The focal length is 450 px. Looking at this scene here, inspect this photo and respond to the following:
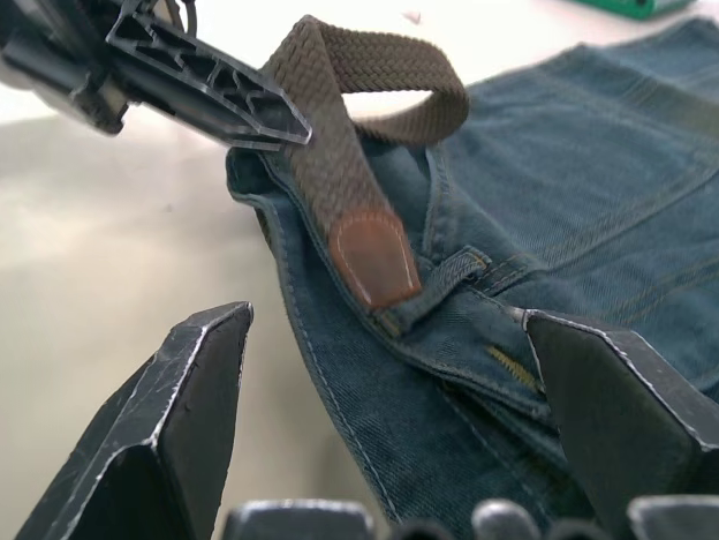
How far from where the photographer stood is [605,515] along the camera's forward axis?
0.074 m

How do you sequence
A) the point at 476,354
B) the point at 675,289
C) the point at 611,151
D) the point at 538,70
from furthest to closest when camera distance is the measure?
1. the point at 538,70
2. the point at 611,151
3. the point at 675,289
4. the point at 476,354

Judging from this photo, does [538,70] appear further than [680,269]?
Yes

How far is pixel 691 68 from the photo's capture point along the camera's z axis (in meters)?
0.363

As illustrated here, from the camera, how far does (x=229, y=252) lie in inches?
8.09

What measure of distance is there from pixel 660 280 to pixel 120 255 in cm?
23.2

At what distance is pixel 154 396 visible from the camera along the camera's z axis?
0.064 m

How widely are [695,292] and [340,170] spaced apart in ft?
0.493

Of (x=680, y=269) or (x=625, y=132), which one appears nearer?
(x=680, y=269)

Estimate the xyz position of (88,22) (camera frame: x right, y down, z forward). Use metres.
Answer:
(-0.087, -0.079, 0.142)

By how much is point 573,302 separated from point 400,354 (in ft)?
0.244

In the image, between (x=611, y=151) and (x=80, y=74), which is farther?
(x=611, y=151)

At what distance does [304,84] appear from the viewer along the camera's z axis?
17.8 cm

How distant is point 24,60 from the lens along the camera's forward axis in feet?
0.489

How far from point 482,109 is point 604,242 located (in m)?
0.138

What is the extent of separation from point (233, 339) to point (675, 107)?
35.4 centimetres

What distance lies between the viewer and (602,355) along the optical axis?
2.97 inches

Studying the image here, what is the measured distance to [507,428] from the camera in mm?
129

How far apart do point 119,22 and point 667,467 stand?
0.188 meters

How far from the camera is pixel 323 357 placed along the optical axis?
141 mm

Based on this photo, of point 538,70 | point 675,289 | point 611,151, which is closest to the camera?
point 675,289

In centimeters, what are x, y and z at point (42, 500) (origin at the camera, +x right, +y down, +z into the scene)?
(-3.8, 2.8, 5.5)

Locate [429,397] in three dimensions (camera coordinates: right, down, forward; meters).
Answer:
(0.022, 0.039, 0.140)
